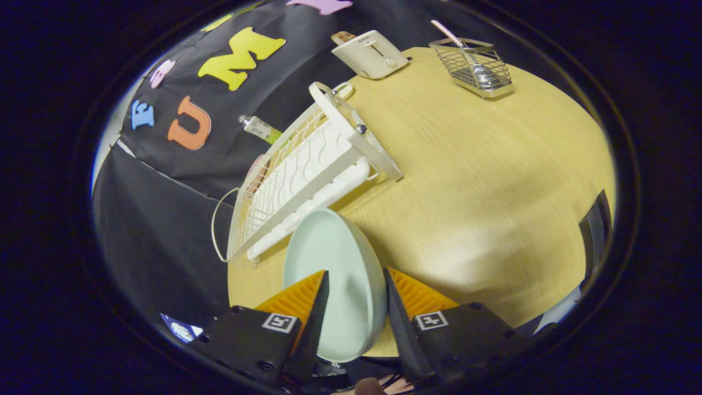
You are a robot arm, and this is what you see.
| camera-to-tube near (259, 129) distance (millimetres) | 459 |
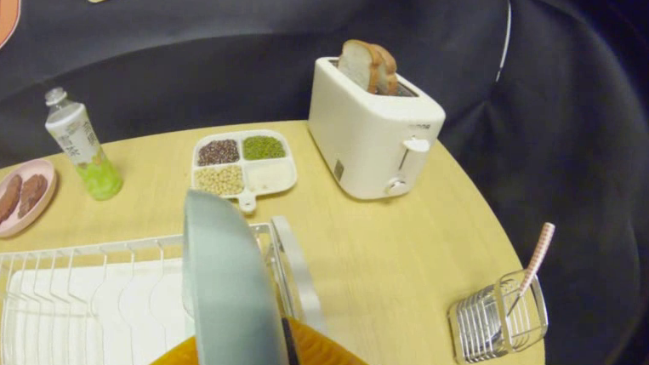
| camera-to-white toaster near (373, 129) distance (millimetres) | 341 |
